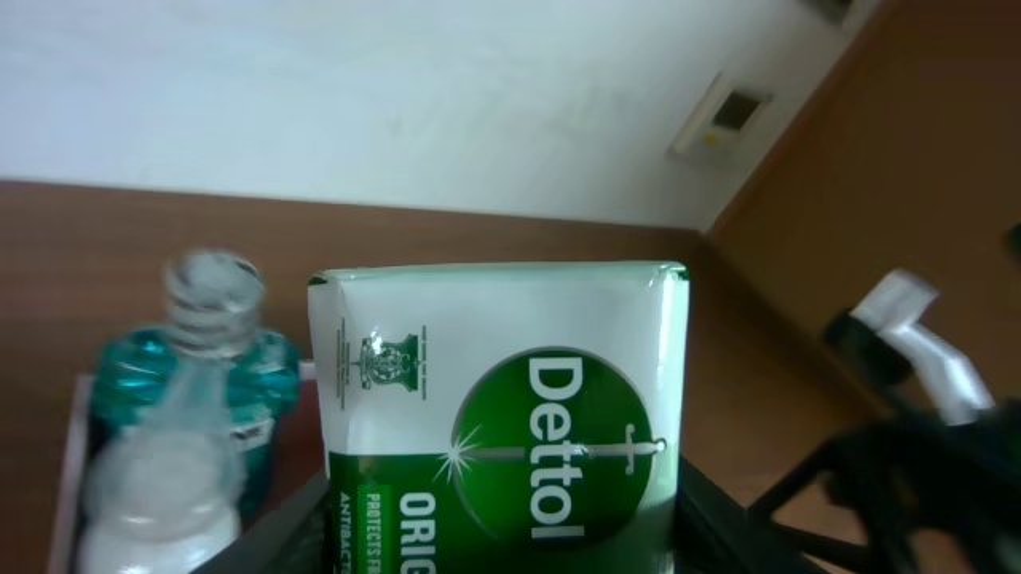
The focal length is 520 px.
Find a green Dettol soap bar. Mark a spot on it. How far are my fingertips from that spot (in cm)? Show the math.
Where the fingertips would meet: at (506, 471), depth ≈ 9.5 cm
Green Dettol soap bar: at (501, 367), depth ≈ 7.1 cm
Ahead = object depth - fingertip depth = 7.1 - 9.5 = -2.4 cm
Right of the fingertips ≈ 0.0 cm
Down from the fingertips ≈ -2.3 cm
Straight-line distance = √(ahead² + right² + down²) = √((-2.4)² + 0.0² + (-2.3)²) = 3.3 cm
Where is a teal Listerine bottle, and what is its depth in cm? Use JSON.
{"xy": [211, 329], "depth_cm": 18.4}
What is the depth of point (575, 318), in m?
0.072
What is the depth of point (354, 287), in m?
0.069
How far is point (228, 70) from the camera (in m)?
0.411
